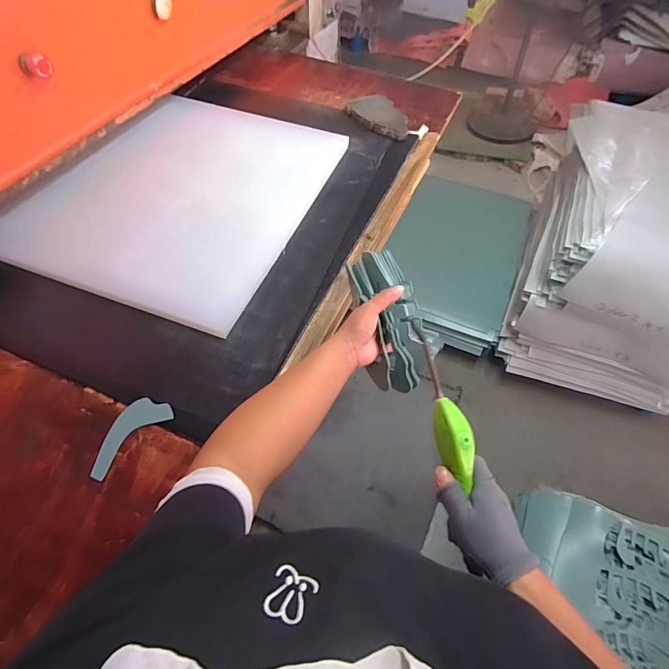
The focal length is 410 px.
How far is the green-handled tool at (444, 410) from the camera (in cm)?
42.9
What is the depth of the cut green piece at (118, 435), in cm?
57.8
